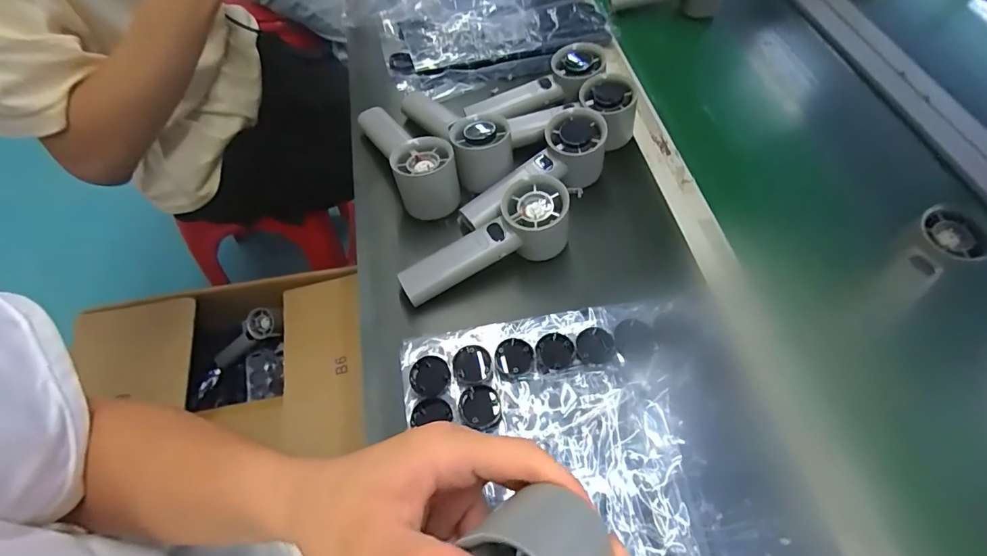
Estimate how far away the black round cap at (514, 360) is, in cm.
35.5
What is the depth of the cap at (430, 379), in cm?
35.5
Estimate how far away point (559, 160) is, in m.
0.420
